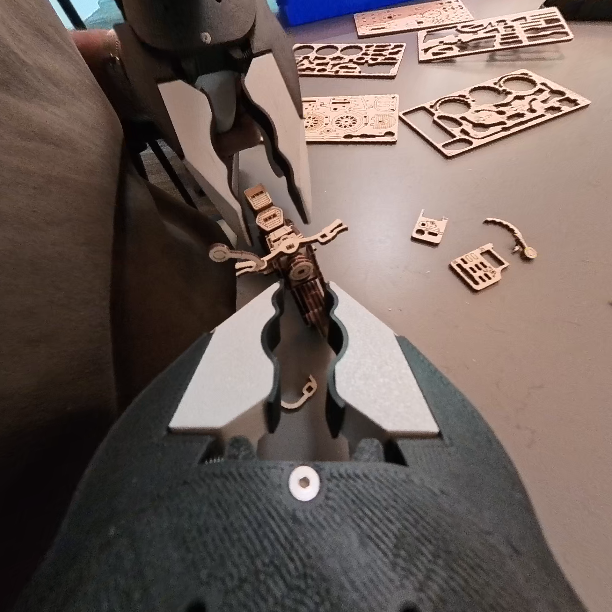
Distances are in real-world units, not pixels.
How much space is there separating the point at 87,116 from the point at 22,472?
18.2 centimetres

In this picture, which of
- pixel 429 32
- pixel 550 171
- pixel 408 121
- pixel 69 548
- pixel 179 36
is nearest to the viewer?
pixel 69 548

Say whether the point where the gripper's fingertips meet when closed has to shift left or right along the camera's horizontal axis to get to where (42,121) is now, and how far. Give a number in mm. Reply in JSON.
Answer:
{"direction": "left", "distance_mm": 127}

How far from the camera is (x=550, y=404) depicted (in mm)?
144

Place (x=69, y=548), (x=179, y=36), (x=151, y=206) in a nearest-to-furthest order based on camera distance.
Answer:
(x=69, y=548) → (x=179, y=36) → (x=151, y=206)

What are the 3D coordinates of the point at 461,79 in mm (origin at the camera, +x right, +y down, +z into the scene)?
(186, -272, 308)

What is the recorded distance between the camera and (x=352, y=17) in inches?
16.90

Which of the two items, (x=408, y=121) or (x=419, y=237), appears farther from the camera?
(x=408, y=121)

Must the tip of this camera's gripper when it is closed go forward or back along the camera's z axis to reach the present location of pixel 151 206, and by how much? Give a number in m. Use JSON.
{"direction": "forward", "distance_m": 0.040}

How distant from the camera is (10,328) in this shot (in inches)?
3.70

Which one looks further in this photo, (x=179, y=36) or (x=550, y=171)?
(x=550, y=171)

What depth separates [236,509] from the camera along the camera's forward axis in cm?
4.6

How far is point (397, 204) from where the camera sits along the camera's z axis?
0.226m

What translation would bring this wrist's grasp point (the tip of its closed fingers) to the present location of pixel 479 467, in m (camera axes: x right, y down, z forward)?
(0.038, 0.050, -0.097)

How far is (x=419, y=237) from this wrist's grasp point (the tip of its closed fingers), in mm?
110

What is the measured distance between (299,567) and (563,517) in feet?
0.521

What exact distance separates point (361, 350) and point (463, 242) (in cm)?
16.7

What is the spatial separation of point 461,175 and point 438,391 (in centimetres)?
24.0

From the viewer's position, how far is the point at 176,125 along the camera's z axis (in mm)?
152

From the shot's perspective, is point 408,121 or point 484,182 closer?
point 484,182

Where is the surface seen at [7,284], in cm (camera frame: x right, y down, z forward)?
(-11.2, -0.8, 9.7)

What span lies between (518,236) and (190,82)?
24.5 centimetres

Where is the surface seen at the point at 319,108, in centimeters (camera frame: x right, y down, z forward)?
(1.6, -23.5, 30.6)

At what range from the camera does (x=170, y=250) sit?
19.2 cm

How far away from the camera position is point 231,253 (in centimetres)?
12.1

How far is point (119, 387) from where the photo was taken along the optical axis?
0.453 feet

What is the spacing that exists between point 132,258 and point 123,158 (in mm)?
77
